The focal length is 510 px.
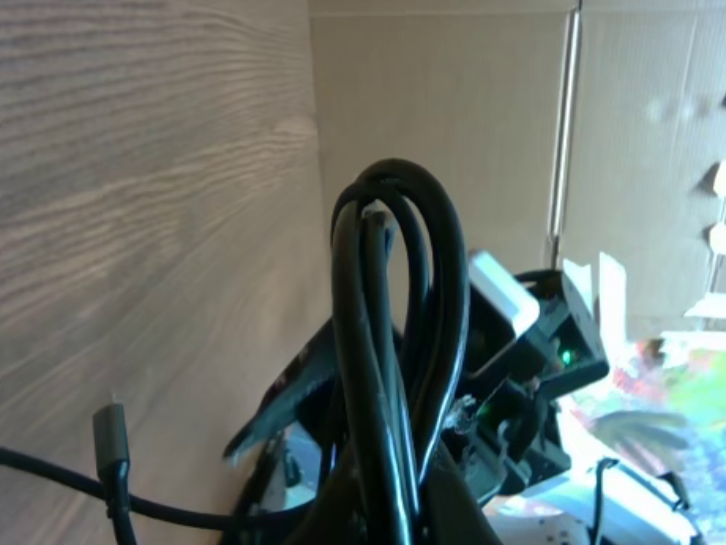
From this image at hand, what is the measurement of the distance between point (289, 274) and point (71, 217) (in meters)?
0.442

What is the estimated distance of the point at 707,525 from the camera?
3.747 feet

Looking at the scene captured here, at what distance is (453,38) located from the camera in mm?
840

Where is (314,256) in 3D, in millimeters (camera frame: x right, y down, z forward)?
(-81, -27, 902)

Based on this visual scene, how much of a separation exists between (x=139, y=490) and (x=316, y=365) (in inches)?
9.46

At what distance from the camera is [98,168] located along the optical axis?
34.1 cm

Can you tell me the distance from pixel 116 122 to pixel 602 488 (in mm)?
445

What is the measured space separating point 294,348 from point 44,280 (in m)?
0.503

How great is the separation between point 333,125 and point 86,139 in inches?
24.51

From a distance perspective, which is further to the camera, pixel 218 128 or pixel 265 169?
pixel 265 169

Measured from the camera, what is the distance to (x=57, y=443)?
304 millimetres

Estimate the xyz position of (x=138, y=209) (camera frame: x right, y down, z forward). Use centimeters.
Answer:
(-16.1, -4.5, 38.4)

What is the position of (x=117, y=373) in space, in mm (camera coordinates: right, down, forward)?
(-164, 68, 359)

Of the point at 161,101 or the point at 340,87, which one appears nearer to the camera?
the point at 161,101

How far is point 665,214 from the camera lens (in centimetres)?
90.4

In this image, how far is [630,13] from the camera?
78.9 cm

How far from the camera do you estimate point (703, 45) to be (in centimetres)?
79.0

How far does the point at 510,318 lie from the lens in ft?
0.682

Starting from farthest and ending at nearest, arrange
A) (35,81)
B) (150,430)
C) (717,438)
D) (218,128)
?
(717,438) > (218,128) > (150,430) > (35,81)

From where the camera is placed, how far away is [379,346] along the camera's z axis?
8.1cm

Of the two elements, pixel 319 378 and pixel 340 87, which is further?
pixel 340 87

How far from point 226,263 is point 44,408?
259mm

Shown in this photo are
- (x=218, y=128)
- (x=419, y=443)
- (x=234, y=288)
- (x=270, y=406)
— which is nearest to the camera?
(x=419, y=443)
